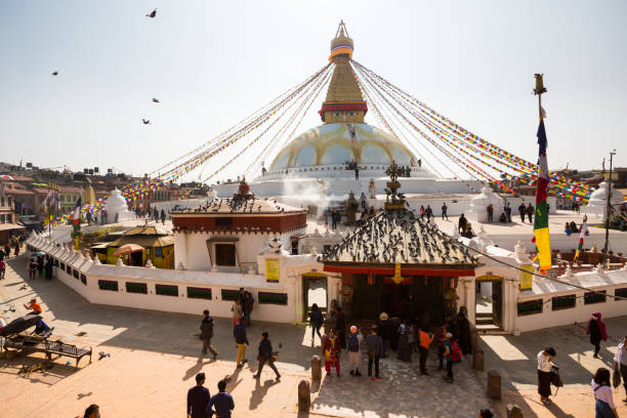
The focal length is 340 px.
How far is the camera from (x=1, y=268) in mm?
19328

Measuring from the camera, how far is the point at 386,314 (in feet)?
30.3

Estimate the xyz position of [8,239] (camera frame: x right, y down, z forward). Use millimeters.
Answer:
(-32080, 3181, 35625)

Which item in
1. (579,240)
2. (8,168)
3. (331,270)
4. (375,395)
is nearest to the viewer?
(375,395)

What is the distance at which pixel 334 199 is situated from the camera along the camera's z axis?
2952cm

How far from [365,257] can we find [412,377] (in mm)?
2942

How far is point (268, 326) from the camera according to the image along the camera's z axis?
11258 mm

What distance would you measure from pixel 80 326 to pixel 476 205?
24065 millimetres

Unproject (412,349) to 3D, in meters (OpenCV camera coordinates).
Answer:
(2.58, 3.67, 8.82)

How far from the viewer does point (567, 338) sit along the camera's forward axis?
1002 cm

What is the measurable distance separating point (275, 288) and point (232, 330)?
74.5 inches

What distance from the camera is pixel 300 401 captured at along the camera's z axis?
22.1 ft

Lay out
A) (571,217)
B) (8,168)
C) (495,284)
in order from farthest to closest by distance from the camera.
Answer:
(8,168) > (571,217) > (495,284)

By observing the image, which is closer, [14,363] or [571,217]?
[14,363]

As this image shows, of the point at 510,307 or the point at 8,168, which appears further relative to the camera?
the point at 8,168

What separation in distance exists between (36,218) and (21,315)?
5448 cm

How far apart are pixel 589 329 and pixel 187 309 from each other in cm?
1240

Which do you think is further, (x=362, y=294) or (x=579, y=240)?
(x=579, y=240)

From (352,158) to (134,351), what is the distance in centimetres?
3337

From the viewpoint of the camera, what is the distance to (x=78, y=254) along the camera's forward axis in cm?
1634

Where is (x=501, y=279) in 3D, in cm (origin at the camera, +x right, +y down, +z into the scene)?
(579, 216, 1042)

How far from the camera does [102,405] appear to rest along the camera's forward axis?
7.17 meters

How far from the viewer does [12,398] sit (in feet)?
24.8
